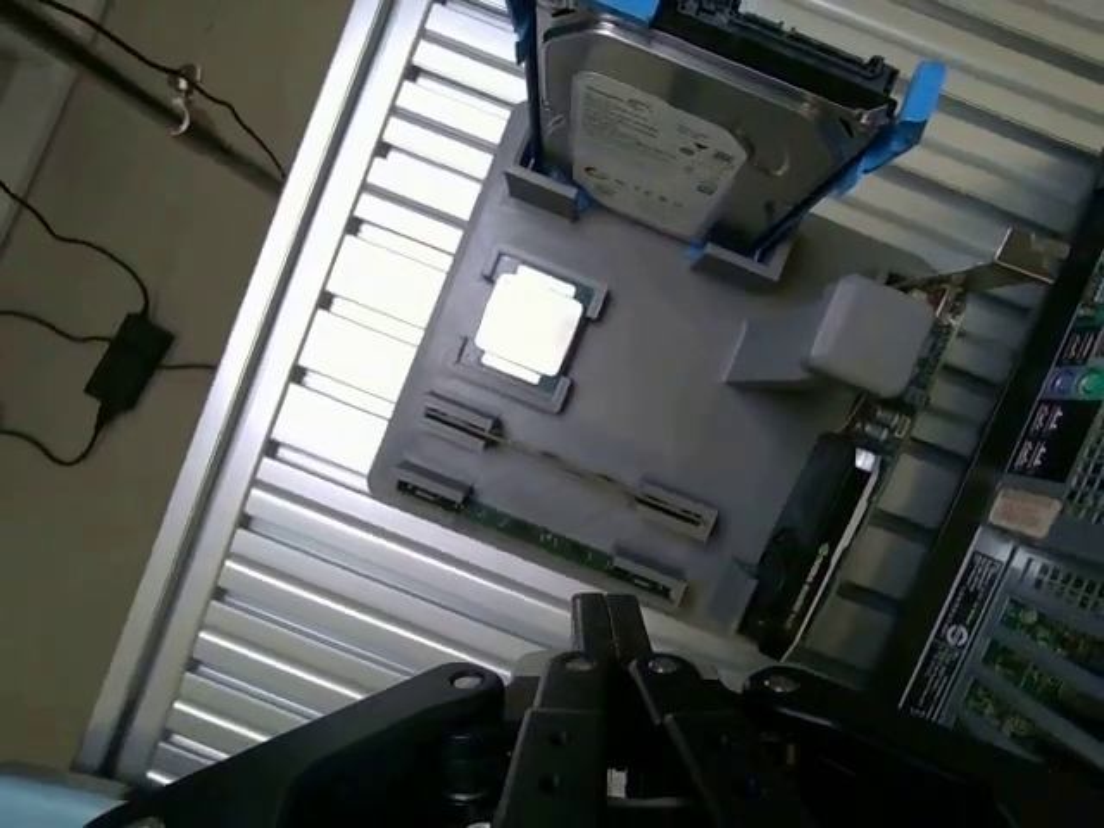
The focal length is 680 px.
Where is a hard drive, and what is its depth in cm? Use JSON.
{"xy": [692, 128], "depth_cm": 21.2}
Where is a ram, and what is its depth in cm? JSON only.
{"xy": [539, 525], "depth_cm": 33.3}
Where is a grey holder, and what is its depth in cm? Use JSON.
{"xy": [692, 380], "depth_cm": 32.7}
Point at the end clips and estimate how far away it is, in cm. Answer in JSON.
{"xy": [670, 511], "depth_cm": 31.3}
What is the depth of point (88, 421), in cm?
124.5
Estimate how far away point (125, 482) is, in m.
1.248
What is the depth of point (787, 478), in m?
0.327
